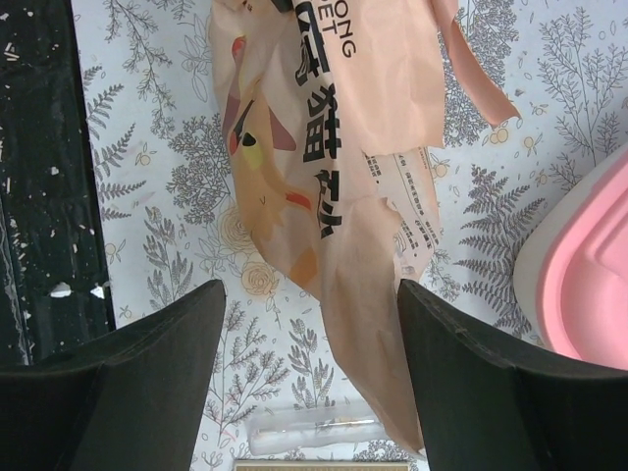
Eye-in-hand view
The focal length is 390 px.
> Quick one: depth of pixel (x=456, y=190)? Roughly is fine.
317 millimeters
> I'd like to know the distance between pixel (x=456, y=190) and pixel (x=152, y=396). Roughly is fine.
287 millimeters
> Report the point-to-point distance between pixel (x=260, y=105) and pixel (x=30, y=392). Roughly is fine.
154 millimeters
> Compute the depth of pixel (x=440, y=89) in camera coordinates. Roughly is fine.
195 millimeters
